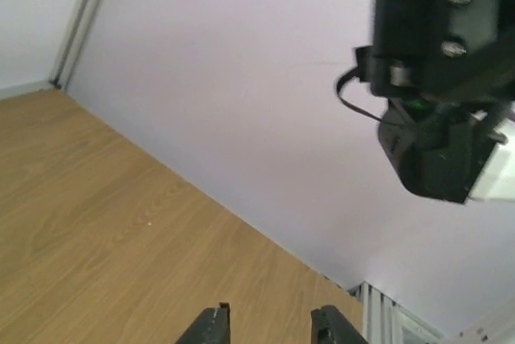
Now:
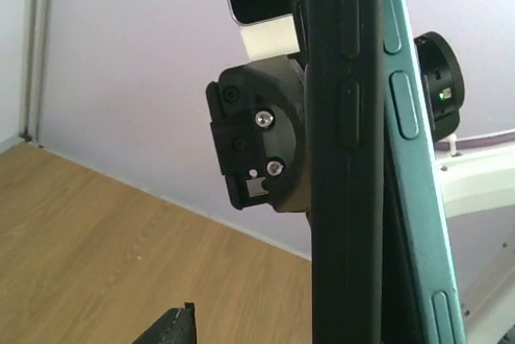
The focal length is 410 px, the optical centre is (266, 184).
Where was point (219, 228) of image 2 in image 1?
[229, 217]
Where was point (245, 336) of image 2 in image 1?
[242, 325]
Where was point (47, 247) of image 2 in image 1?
[61, 190]
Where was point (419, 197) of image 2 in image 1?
moved
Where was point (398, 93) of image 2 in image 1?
moved
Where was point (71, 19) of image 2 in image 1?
out of view
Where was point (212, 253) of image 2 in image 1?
[220, 238]
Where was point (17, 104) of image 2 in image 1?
[56, 50]
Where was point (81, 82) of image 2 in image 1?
[126, 43]
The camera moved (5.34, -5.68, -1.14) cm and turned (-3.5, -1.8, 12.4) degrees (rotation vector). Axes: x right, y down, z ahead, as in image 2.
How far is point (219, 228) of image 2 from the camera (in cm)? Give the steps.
Match in image 1: (229, 217)
Lens distortion: small
Without the rotation = (229, 217) rotated by (3.5, 1.8, -12.4) degrees = (247, 198)
Parallax in y = 198 - 228 = -30 px
Pixels from centre = 198 - 184 = 14 px
Depth = (focal length * move down - pixels from centre * move ahead) / parallax = (410 * (-5.68) - 14 * (-1.14)) / (-30) = (-2328.8 - (-15.96)) / (-30) = -2312.84 / (-30) = 77.1 cm
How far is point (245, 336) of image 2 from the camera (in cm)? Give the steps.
Match in image 1: (242, 325)
Lens distortion: small
Without the rotation = (242, 325) rotated by (3.5, 1.8, -12.4) degrees = (283, 298)
Parallax in x = 283 - 245 = 38 px
Pixels from centre = 283 - 266 = 17 px
Depth = (focal length * move right - pixels from centre * move ahead) / parallax = (410 * 5.34 - 17 * (-1.14)) / 38 = (2189.4 - (-19.38)) / 38 = 2208.78 / 38 = 58.1 cm
